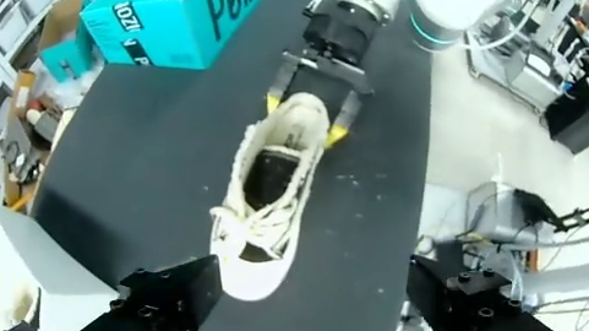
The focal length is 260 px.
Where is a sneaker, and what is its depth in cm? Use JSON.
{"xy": [255, 231], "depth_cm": 23.8}
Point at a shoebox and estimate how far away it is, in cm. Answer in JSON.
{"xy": [176, 6], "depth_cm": 27.2}
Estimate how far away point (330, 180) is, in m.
0.34
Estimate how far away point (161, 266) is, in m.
0.28
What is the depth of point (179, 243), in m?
0.30
